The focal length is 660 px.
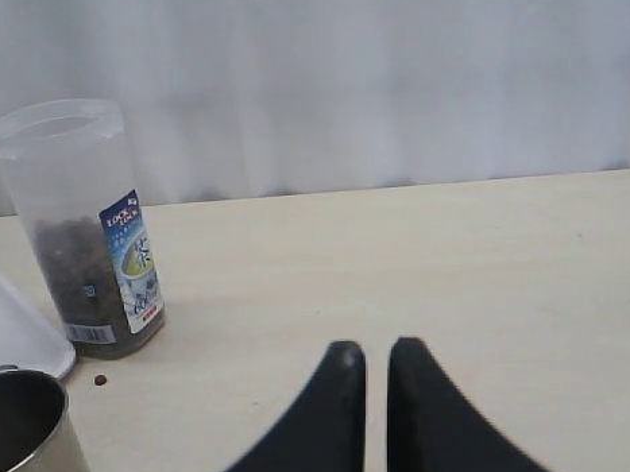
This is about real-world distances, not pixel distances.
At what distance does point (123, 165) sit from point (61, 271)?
0.083 meters

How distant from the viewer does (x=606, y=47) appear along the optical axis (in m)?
0.637

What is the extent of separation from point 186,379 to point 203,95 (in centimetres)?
32.7

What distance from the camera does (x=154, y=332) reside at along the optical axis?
50.8 cm

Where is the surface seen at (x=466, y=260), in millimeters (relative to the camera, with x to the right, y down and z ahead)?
(129, 21, 561)

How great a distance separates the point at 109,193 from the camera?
446 mm

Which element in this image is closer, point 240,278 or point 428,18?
point 240,278

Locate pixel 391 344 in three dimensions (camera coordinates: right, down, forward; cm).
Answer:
(5.5, 7.7, 47.1)

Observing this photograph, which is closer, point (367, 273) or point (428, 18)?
point (367, 273)

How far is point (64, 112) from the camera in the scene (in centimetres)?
46.8

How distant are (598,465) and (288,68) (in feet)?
1.506

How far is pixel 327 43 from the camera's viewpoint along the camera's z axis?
0.647 meters

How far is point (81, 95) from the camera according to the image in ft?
2.253

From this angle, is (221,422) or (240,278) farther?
(240,278)

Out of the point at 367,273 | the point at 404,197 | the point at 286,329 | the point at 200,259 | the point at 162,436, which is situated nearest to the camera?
the point at 162,436

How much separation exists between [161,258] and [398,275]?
0.225m

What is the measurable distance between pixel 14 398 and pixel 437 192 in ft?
1.503

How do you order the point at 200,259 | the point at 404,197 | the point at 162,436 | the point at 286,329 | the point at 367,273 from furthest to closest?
1. the point at 404,197
2. the point at 200,259
3. the point at 367,273
4. the point at 286,329
5. the point at 162,436

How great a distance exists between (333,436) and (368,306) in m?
0.436

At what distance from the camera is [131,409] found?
17.36 inches

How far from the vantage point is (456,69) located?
0.654 meters

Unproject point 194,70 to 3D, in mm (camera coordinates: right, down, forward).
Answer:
(-118, -164, 670)

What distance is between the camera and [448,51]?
0.645 m
